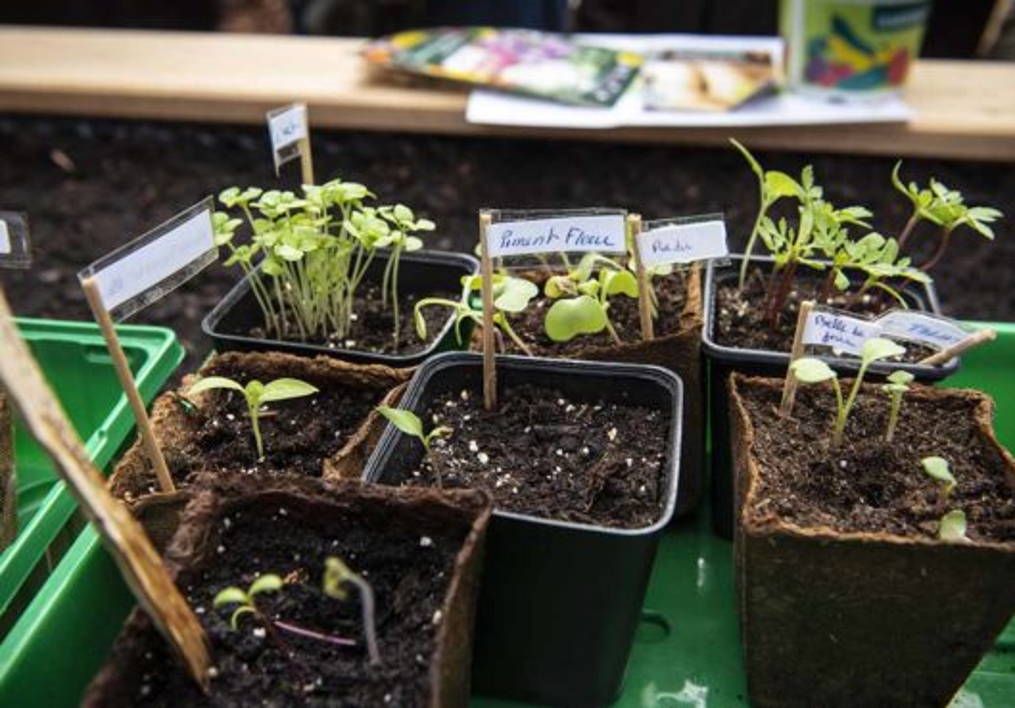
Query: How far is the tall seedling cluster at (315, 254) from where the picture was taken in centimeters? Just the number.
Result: 55.5
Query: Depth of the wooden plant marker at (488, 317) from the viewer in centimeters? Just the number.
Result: 48.7
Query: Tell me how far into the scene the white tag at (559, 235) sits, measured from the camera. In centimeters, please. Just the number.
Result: 49.2
